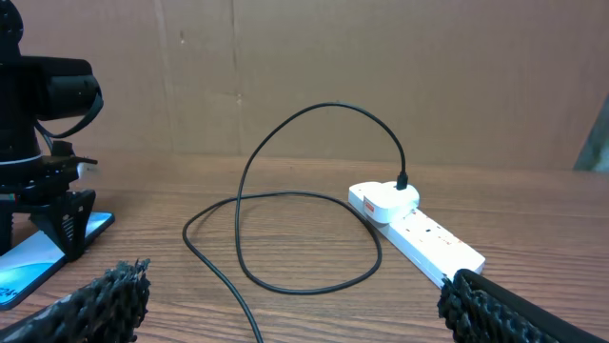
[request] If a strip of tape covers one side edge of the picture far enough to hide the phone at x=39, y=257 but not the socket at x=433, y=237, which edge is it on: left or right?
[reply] Left
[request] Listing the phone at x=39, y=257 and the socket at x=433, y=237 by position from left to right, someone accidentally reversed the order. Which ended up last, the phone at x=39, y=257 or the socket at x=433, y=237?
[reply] The phone
